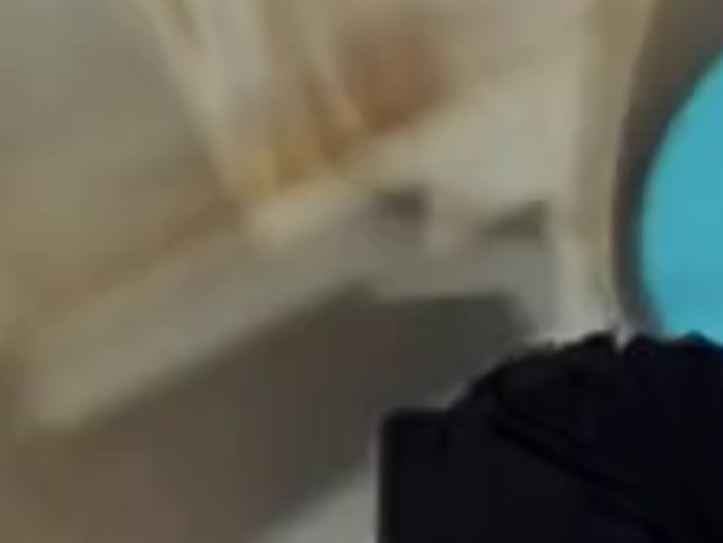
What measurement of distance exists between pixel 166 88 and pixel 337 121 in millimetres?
30

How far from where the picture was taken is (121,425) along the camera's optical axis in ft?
0.481

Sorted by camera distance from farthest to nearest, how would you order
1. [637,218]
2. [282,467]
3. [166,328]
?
[637,218], [282,467], [166,328]

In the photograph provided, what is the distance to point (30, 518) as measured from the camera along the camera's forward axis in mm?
142

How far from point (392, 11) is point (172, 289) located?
0.150 feet

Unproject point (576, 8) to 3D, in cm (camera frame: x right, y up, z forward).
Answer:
(3.3, 4.1, 18.4)

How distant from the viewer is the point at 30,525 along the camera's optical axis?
0.467 feet

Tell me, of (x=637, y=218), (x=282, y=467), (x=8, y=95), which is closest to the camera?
(x=8, y=95)

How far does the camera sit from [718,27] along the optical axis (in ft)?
0.734

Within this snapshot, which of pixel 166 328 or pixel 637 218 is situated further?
pixel 637 218

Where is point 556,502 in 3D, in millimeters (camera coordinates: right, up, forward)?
(25, -30, 153)

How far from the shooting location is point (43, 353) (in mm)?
133

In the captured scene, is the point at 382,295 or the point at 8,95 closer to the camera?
the point at 8,95

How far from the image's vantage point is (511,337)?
0.210 m

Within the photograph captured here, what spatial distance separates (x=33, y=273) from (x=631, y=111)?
0.121 m

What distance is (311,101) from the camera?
14.8 centimetres

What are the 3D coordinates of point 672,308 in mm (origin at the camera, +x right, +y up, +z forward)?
(60, -7, 229)

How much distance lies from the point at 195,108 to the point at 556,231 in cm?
9.1

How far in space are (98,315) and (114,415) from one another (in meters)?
0.015

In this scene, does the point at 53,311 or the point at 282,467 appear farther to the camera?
the point at 282,467

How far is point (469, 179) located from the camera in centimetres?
18.1

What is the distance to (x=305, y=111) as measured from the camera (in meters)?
0.148
